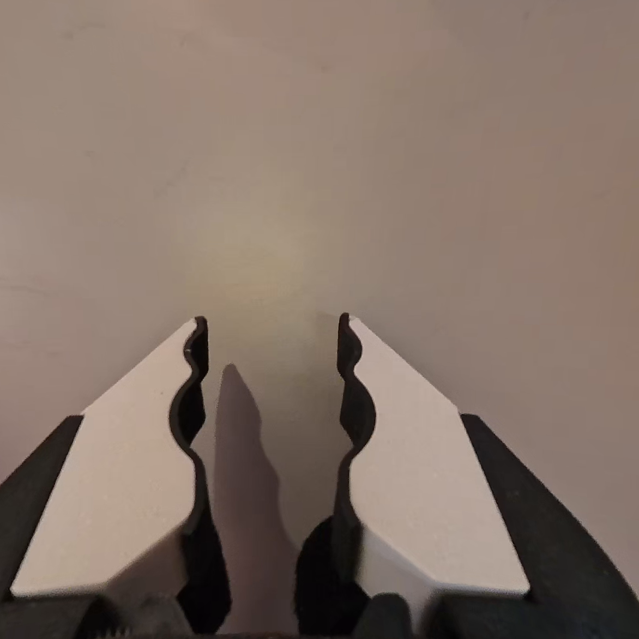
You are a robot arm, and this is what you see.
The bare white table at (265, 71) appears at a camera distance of 21 centimeters.
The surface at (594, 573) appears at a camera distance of 6 centimeters.
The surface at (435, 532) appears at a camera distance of 7 centimeters.
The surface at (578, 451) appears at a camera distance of 16 centimeters.
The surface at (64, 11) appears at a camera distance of 22 centimeters.
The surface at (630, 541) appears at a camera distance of 15 centimeters.
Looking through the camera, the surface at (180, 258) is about 18 centimeters away.
